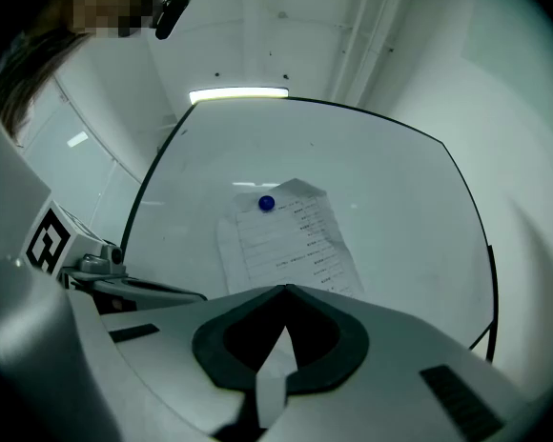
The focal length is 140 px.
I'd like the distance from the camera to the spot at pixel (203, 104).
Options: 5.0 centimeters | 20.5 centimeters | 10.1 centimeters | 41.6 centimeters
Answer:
41.6 centimeters
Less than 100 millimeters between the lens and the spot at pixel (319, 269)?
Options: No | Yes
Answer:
No
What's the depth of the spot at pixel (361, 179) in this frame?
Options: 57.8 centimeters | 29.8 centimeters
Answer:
29.8 centimeters
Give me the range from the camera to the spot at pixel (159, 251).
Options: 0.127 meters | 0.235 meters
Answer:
0.235 meters
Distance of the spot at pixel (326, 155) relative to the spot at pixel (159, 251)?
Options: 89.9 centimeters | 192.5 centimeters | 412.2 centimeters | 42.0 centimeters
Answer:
42.0 centimeters
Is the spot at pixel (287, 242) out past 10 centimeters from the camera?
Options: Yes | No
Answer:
Yes
